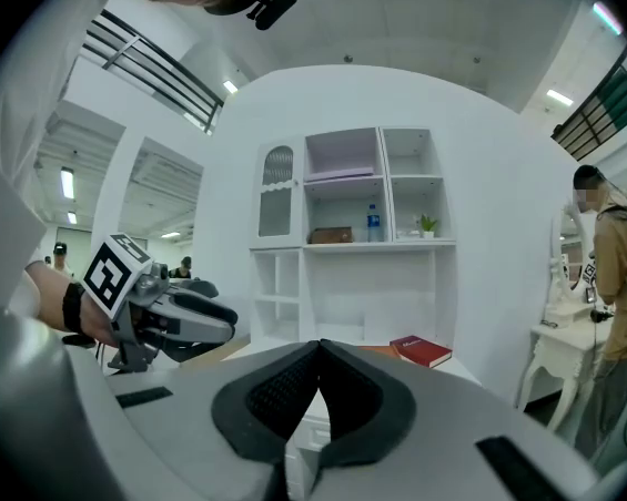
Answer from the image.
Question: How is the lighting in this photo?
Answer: Bright and fairly even

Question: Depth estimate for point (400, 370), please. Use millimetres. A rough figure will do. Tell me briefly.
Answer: 65 mm, roughly.

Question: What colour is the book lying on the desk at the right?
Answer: Dark red

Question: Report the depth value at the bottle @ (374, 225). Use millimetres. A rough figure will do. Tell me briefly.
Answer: I'd say 831 mm.

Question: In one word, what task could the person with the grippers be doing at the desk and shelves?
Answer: Tidying

